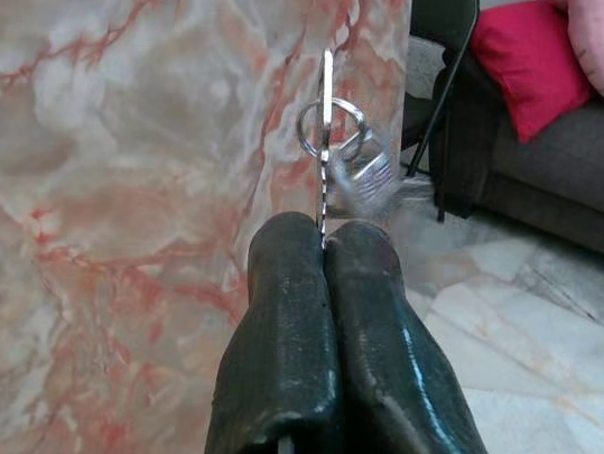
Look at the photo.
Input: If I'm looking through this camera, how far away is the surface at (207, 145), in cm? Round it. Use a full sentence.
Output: The surface at (207, 145) appears at a camera distance of 47 centimetres.
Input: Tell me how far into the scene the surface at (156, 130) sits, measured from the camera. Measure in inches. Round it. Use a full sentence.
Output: Measured from the camera, the surface at (156, 130) is 16 inches away.
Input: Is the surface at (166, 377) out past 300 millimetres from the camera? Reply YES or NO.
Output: YES
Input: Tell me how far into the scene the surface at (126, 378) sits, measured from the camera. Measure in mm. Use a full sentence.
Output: The z-distance from the camera to the surface at (126, 378) is 498 millimetres.
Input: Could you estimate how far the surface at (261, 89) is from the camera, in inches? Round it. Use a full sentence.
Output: In camera coordinates, the surface at (261, 89) has a depth of 20 inches.
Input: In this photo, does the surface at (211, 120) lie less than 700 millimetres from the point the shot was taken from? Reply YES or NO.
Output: YES
